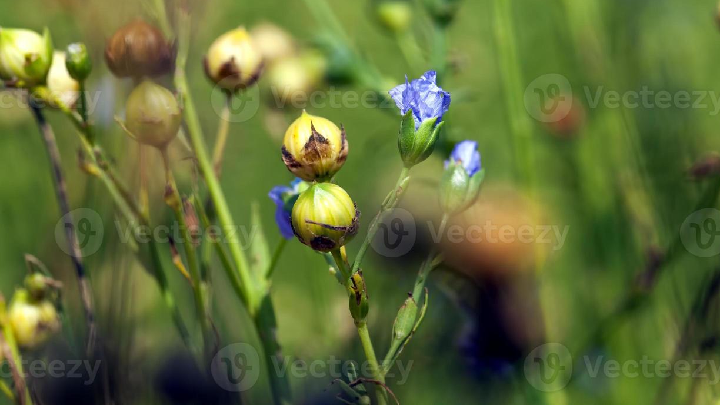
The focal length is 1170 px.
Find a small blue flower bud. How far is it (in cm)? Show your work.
Position in the image: (419, 116)
Endpoints: (413, 165), (425, 73)
Apparent span = √((425 - 413)² + (165 - 73)²) = 93 px
Actual span ≈ 1.1 cm
Depth = focal length × actual span / apparent span = 1170 × 1.1 / 93 = 13.8 cm
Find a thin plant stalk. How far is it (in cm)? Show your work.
Position in the image: (68, 225)
Endpoints: (32, 102), (93, 353)
Apparent span = √((93 - 32)² + (353 - 102)²) = 258 px
Actual span ≈ 3.1 cm
Depth = focal length × actual span / apparent span = 1170 × 3.1 / 258 = 14.1 cm
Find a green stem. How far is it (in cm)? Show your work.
Position in the image: (189, 253)
Endpoints: (165, 149), (206, 353)
Apparent span = √((206 - 165)² + (353 - 149)²) = 208 px
Actual span ≈ 2.3 cm
Depth = focal length × actual span / apparent span = 1170 × 2.3 / 208 = 12.9 cm
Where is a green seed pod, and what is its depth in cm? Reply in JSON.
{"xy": [152, 115], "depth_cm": 13.0}
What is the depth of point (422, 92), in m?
0.135
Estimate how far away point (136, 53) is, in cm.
13.4
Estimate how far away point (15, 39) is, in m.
0.135
